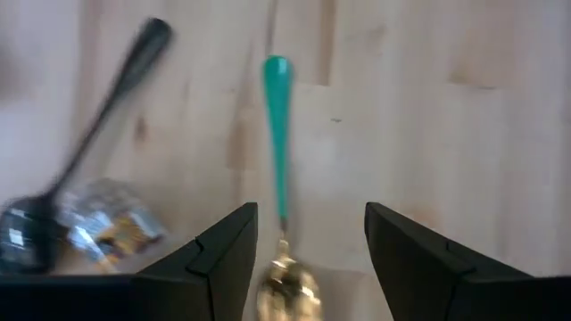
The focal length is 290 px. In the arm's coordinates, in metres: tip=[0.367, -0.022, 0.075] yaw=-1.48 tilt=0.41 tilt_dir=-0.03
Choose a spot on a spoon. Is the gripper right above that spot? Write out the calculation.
Spoon: at (30, 230)
Where the gripper would land: (296, 198)
Gap right in the image ≈ -0.166 m
Gap up in the image ≈ -0.017 m
Image right, in the arm's axes = (cos(yaw), sin(yaw)) = (cos(-1.48), sin(-1.48)) = (0.091, -0.996)
Image up, in the arm's axes = (-sin(yaw), cos(yaw)) = (0.996, 0.091)
Move = gap right × image right + gap up × image up = -0.166 × (0.091, -0.996) + (-0.017) × (0.996, 0.091) = (-0.032, 0.164) m
New position = tip + move = (0.367, -0.022) + (-0.032, 0.164) = (0.335, 0.142) m
Length of the move = √((-0.032)² + 0.164²) = 0.167 m
Lined up (within 0.02 m)? 0.167 ≥ 0.02, so no
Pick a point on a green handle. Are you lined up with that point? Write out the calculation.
Green handle: at (278, 68)
Where the gripper would land: (296, 198)
Gap right in the image ≈ -0.012 m
Gap up in the image ≈ 0.090 m
Image right, in the arm's axes = (cos(yaw), sin(yaw)) = (cos(-1.48), sin(-1.48)) = (0.091, -0.996)
Image up, in the arm's axes = (-sin(yaw), cos(yaw)) = (0.996, 0.091)
Move = gap right × image right + gap up × image up = -0.012 × (0.091, -0.996) + 0.090 × (0.996, 0.091) = (0.089, 0.020) m
New position = tip + move = (0.367, -0.022) + (0.089, 0.020) = (0.456, -0.002) m
Length of the move = √(0.089² + 0.020²) = 0.091 m
Lined up (within 0.02 m)? 0.091 ≥ 0.02, so no
